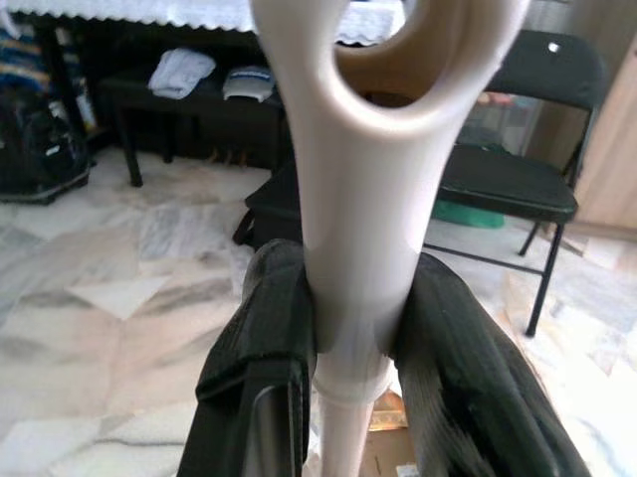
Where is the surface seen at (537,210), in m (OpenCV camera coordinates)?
(0.518, -0.060, 0.970)

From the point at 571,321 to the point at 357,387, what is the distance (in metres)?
1.34

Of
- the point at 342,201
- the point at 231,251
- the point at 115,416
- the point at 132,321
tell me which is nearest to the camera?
the point at 342,201

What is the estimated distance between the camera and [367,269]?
68mm

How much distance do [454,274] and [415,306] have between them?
0.036 ft

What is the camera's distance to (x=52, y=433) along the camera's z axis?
0.84m

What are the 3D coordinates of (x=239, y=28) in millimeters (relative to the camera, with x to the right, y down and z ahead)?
(-259, -654, 1282)

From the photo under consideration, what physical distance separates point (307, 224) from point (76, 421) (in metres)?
1.03

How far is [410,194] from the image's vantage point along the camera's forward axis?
0.06 meters

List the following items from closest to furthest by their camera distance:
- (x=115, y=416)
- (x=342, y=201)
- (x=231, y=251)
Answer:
(x=342, y=201), (x=115, y=416), (x=231, y=251)

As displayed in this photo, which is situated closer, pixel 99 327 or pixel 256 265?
pixel 256 265

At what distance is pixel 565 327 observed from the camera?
1176mm

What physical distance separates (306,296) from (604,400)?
1.21 meters

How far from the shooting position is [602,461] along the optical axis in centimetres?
86.6

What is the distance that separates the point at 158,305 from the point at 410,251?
117.7 centimetres

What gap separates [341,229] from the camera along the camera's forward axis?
0.06m

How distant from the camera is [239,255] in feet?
4.38

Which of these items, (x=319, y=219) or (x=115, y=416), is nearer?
(x=319, y=219)

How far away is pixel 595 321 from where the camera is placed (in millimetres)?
1207

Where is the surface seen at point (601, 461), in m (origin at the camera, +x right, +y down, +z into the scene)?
(0.597, 0.484, 0.866)

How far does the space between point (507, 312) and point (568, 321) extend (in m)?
0.18

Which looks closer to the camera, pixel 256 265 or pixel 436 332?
pixel 436 332

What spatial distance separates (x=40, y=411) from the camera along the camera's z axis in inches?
34.37
